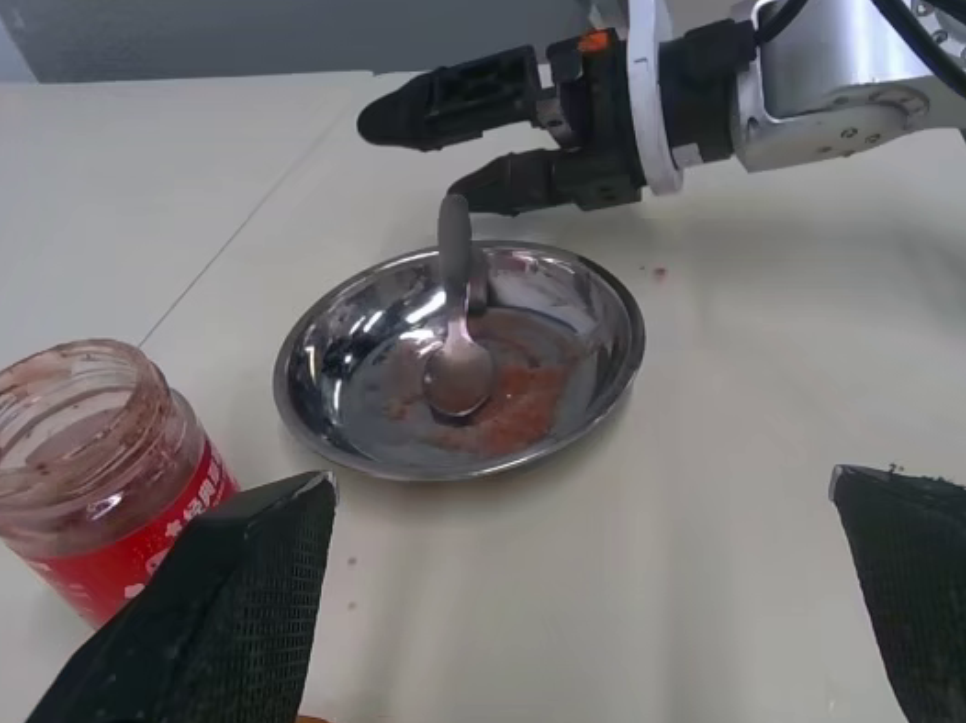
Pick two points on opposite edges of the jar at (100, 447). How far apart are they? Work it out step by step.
Physical span: about 5.7 cm
Edges: (5, 543), (166, 382)
Span in the image = sqrt((166 - 5)^2 + (543 - 382)^2) = 228 px
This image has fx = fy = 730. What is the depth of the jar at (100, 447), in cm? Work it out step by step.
Distance = focal length * physical span / span in the image = 730 * 5.7 / 228 = 18.2 cm
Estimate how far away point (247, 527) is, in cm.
7.5
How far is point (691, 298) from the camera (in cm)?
33.1
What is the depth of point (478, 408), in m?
0.281
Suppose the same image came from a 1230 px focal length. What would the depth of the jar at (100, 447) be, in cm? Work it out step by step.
Distance = focal length * physical span / span in the image = 1230 * 5.7 / 228 = 30.8 cm
